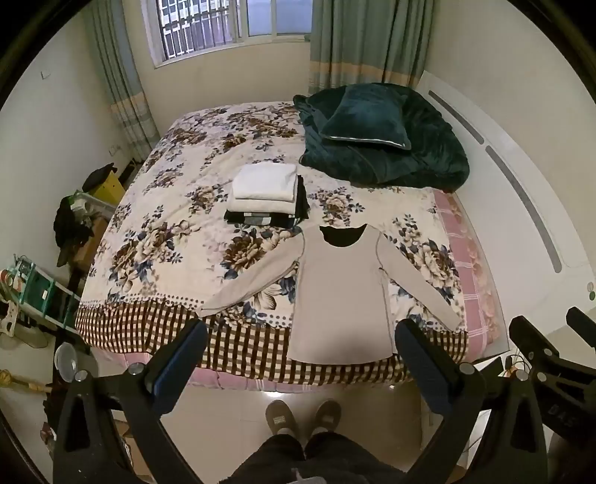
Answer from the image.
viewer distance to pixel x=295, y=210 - 0.832 metres
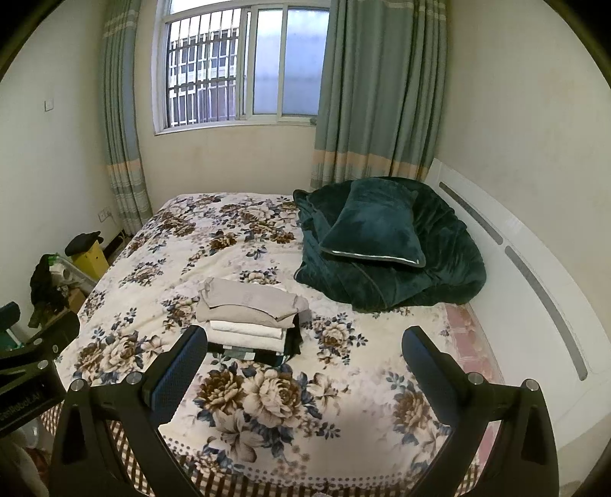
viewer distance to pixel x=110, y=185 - 1.578 metres
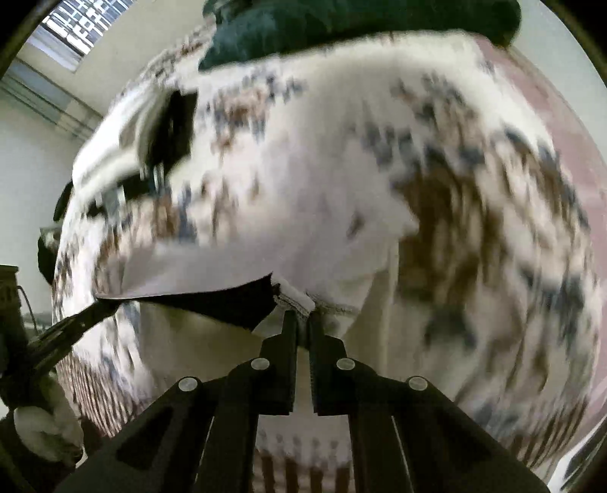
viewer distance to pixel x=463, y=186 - 0.210 metres
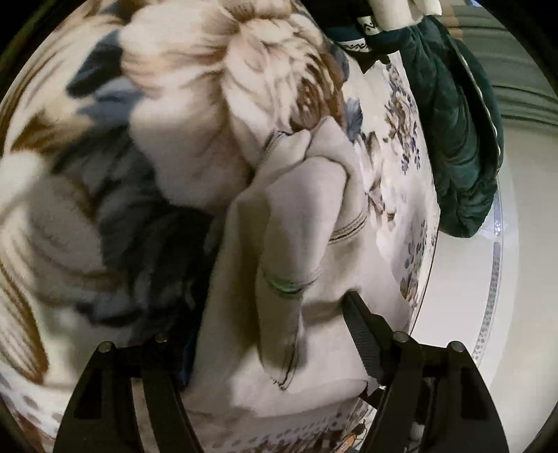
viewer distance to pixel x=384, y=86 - 0.262 metres
